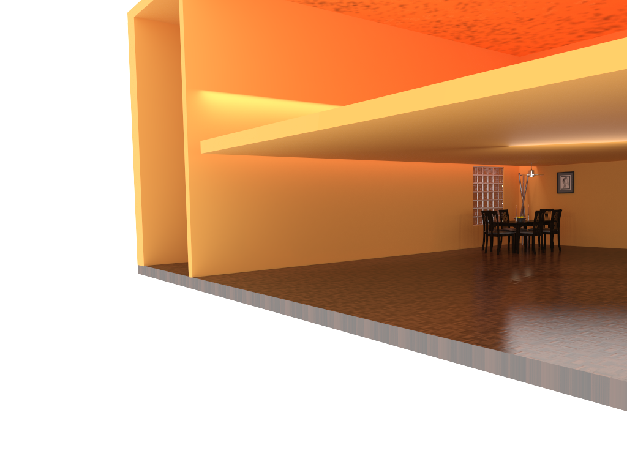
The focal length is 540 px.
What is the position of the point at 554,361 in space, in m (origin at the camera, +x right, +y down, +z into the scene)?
(1.52, 0.80, 3.42)

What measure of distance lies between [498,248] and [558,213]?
1.45m

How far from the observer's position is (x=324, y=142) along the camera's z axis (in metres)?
6.28

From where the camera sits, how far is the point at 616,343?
12.4 feet

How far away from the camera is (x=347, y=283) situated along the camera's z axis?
6882 mm

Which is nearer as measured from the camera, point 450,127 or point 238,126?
point 450,127

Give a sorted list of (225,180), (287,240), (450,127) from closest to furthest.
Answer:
(450,127)
(225,180)
(287,240)

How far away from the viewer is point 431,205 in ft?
34.9

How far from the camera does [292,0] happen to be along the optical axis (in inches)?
334

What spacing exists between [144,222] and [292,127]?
4.75 metres

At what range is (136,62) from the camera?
9144 mm

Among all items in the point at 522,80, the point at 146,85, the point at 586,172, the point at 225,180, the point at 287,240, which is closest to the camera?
the point at 522,80

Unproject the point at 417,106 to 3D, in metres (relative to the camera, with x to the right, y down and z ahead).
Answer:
(0.80, -0.98, 4.14)

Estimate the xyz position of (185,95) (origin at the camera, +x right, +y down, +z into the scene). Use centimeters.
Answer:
(-178, -195, 758)

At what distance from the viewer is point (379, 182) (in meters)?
9.80

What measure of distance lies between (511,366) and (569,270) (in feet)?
15.3

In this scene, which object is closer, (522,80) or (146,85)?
(522,80)

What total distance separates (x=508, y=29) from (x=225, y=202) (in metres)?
6.38

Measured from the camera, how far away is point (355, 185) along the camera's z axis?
9.46 metres

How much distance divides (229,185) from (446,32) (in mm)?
5372

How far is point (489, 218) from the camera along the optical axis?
1011cm

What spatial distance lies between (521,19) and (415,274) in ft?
17.5
